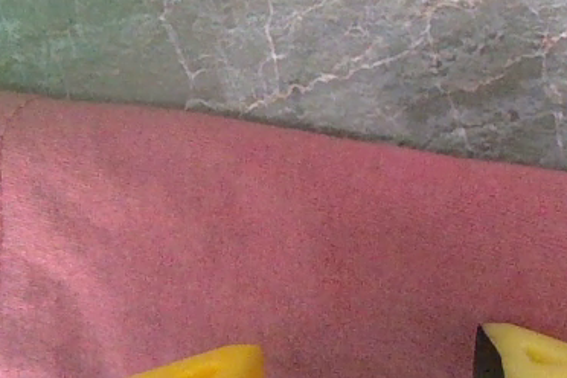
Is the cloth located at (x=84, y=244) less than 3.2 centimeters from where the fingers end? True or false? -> false
